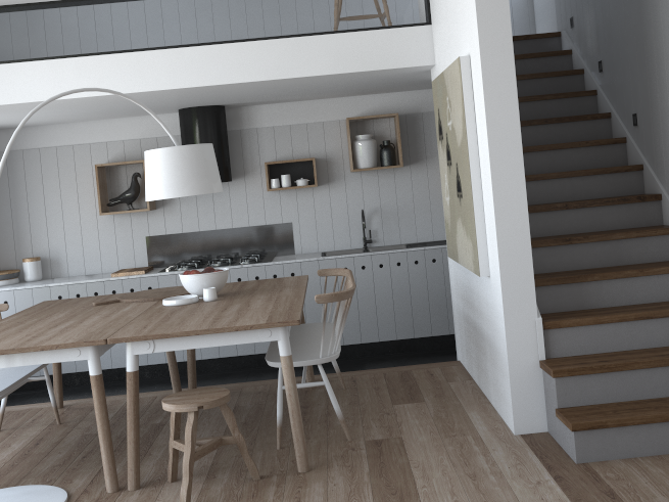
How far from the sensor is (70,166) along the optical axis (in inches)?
325

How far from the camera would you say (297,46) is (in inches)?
249

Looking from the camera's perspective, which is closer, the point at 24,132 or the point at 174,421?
the point at 174,421

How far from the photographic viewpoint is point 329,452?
4783 millimetres

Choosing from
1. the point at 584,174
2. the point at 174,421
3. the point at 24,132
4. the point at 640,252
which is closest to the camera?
the point at 174,421

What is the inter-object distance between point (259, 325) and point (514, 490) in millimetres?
1395

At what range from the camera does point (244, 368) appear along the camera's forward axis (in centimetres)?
785

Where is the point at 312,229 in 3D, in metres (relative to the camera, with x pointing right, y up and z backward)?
(-0.21, 0.20, -8.32)

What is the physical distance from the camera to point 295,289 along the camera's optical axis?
5.63 meters

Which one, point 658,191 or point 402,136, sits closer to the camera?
point 658,191

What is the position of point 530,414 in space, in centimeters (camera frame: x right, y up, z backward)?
(102, -85, -474)

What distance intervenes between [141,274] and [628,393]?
4602mm

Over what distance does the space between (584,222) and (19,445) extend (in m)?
3.67

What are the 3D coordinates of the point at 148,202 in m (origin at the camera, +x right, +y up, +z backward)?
(-1.64, 0.43, -7.99)

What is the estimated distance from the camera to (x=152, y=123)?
27.0ft

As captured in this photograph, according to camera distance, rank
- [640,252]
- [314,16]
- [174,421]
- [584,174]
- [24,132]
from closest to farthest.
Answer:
1. [174,421]
2. [640,252]
3. [584,174]
4. [314,16]
5. [24,132]

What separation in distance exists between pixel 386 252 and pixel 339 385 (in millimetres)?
1825

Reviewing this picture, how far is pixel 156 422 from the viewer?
576 centimetres

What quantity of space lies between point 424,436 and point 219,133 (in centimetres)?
392

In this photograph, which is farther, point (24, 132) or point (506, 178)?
point (24, 132)

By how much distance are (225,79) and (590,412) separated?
345 centimetres

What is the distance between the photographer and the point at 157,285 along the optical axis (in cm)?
778

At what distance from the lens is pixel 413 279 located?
25.6 ft
